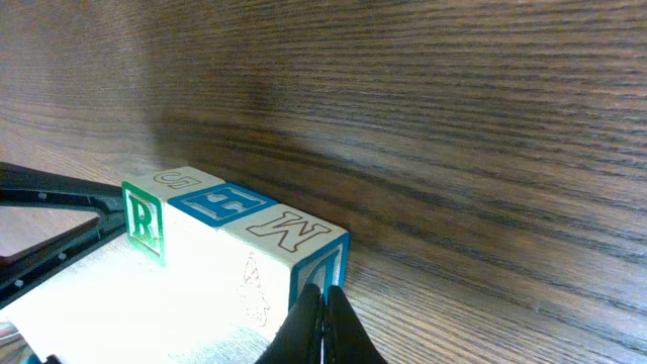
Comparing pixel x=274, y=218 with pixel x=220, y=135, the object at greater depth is pixel x=220, y=135.
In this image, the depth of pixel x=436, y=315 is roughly 10 cm.
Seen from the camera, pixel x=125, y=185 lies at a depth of 13 cm.
